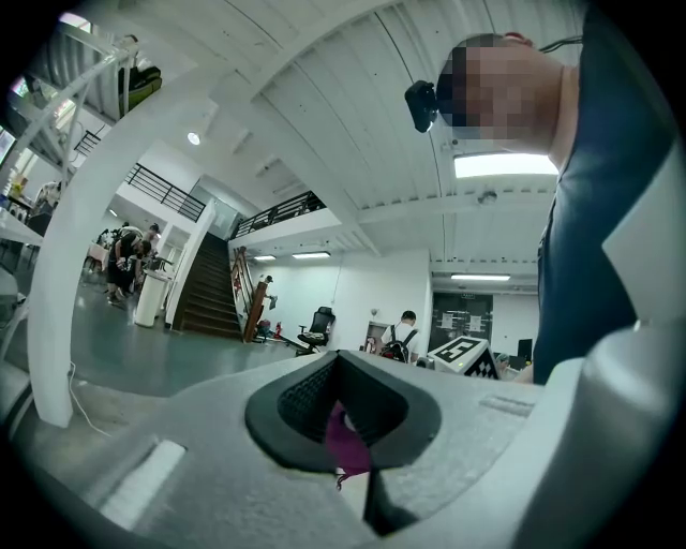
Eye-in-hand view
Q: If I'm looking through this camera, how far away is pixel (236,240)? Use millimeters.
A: Around 5171 millimeters
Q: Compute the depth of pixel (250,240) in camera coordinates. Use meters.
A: Around 4.397 meters
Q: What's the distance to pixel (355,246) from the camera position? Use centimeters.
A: Around 370.3 centimeters
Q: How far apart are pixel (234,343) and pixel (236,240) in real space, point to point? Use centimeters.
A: Around 407.0 centimeters
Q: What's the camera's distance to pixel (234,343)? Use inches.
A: Around 100.3 inches
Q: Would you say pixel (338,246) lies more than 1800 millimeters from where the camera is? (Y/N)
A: Y
